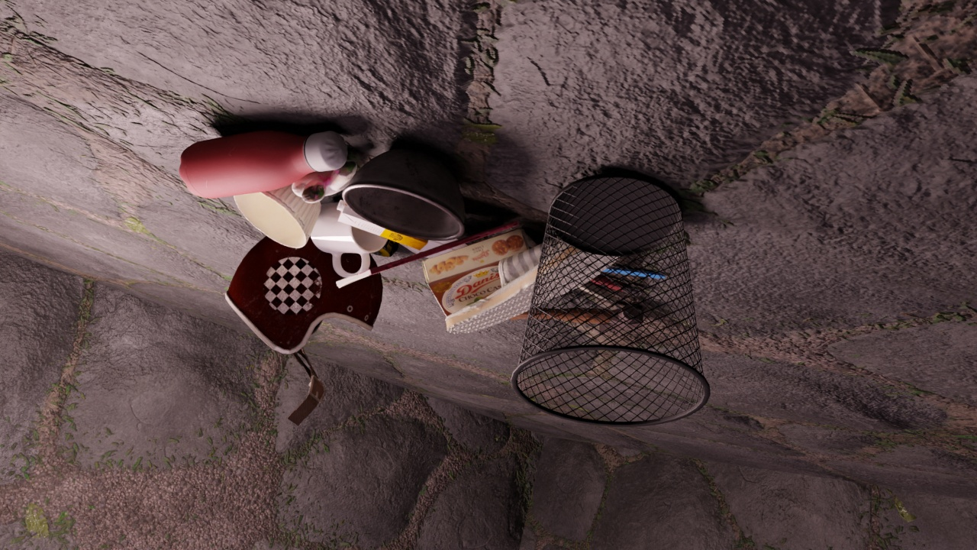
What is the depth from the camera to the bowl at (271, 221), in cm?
95.8
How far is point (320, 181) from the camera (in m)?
0.85
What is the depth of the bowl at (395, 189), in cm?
81.5
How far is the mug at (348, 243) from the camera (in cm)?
100.0
